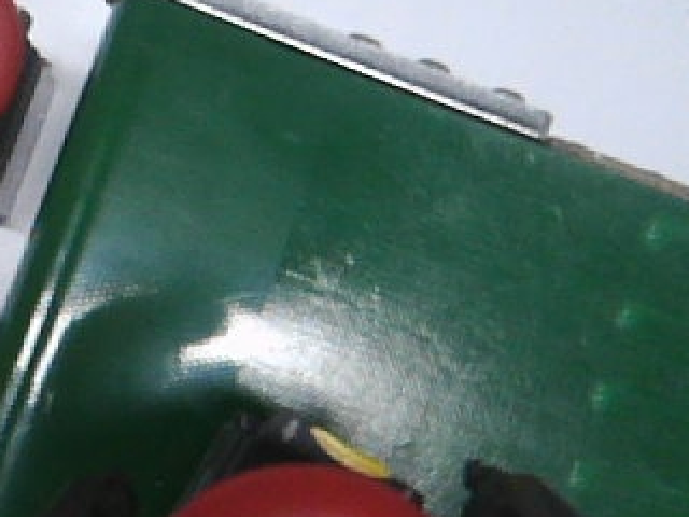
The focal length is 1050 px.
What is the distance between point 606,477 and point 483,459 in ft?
0.073

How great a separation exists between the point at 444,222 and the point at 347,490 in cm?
8.2

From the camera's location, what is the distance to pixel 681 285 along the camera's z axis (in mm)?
192

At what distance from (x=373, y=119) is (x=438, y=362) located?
0.044m

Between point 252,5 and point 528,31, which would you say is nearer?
point 252,5

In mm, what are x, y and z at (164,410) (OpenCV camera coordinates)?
(-30, 25, 175)

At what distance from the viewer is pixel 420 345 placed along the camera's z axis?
0.602 feet

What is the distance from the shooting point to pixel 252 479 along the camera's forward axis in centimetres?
11.3

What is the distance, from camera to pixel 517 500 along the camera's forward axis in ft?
0.364

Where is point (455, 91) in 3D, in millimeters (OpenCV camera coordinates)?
(19, -29, 186)

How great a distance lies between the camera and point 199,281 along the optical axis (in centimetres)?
17.8

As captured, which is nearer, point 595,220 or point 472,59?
point 595,220

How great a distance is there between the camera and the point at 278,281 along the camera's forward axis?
7.08 inches

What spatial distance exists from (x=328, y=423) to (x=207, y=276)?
3.2 centimetres

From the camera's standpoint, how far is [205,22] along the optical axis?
181mm

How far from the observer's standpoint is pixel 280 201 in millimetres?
181

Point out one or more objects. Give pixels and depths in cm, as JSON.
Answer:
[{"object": "green belt", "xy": [638, 459], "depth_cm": 18.8}]
